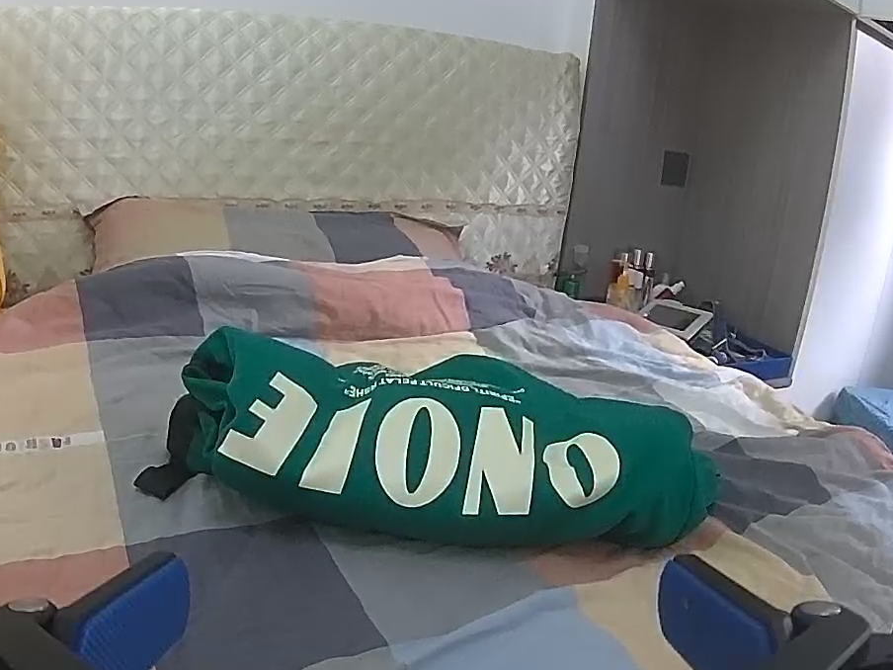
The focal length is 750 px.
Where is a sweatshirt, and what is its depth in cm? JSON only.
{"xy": [443, 457], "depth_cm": 63.2}
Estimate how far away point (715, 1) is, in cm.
146.9
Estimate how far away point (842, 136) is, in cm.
134.2
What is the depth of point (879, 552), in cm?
63.1
